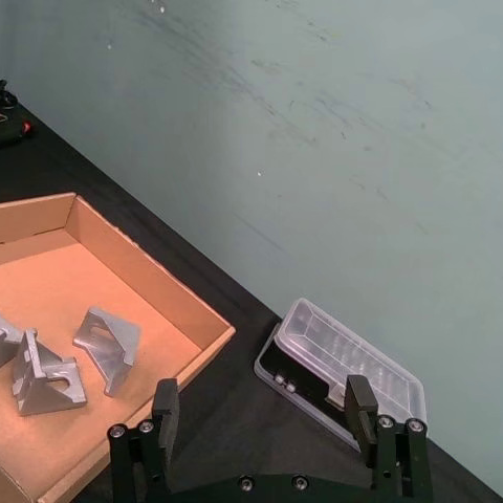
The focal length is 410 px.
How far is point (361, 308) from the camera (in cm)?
71.2
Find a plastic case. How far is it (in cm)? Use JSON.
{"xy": [307, 358], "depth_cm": 35.9}
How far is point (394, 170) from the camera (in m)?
0.63
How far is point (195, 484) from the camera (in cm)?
26.8
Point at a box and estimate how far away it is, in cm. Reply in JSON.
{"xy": [41, 259], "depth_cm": 35.5}
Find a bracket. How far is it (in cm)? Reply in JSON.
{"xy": [33, 381], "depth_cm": 22.6}
